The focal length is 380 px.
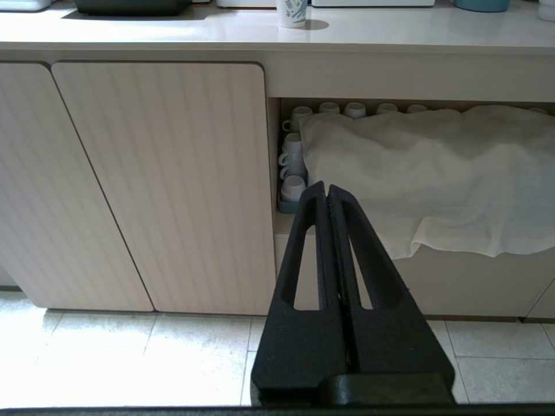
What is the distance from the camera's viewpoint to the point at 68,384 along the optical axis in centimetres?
112.4

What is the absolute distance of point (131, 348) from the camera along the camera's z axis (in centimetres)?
119.5

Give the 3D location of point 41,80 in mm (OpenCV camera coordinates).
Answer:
(-454, -246, 743)

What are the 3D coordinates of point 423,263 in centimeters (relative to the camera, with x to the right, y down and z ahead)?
(41.0, 15.6, 102.8)

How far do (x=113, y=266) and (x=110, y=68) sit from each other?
23.72 inches

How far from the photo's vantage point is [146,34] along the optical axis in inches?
28.30

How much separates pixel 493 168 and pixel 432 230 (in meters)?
0.213

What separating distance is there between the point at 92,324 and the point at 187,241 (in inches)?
21.08

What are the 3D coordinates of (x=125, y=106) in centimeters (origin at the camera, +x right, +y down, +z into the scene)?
(-30.2, -20.4, 76.4)

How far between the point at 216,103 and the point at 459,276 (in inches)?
32.53

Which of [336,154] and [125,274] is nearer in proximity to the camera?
[336,154]

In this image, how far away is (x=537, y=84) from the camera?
26.89 inches

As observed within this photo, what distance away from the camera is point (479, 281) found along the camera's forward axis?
1065 millimetres

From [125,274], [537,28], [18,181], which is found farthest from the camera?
[125,274]

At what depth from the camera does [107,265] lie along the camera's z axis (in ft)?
3.619

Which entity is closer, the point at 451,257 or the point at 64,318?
the point at 451,257

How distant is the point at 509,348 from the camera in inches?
45.02

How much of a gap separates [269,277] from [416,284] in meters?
0.437

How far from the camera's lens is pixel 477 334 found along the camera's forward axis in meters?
1.177

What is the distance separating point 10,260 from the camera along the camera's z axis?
1122 millimetres

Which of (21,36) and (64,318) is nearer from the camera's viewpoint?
(21,36)

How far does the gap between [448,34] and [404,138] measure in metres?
0.296

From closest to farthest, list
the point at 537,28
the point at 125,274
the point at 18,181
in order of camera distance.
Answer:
the point at 537,28
the point at 18,181
the point at 125,274
